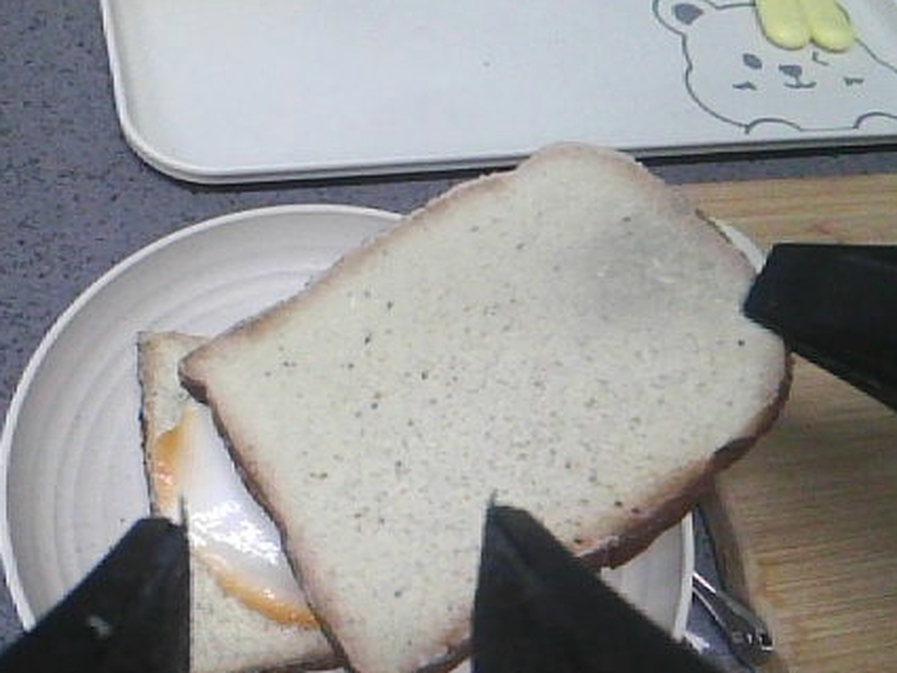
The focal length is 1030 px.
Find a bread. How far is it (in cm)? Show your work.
Pixel: (541, 347)
Edges: (285, 542), (741, 257)
Size in pixels = √((741 - 285)² + (542 - 257)²) = 538 px
True size ≈ 13.4 cm
Distance = focal length × true size / size in pixels = 1030 × 13.4 / 538 = 25.7 cm
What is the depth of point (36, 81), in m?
0.402
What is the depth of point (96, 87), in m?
0.406
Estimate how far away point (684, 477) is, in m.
0.243
